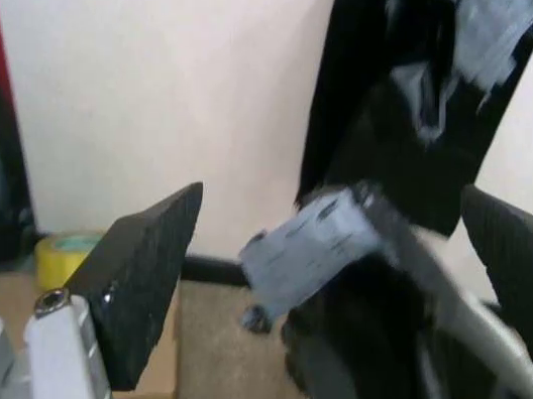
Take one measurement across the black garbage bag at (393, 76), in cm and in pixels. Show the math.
Real size ≈ 28.4 cm
Edge pixels: (322, 61), (508, 101)
Size in pixels = √((508 - 322)² + (101 - 61)²) = 190 px
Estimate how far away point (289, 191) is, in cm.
61.6
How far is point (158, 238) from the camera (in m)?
0.09
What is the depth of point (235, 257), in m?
0.67
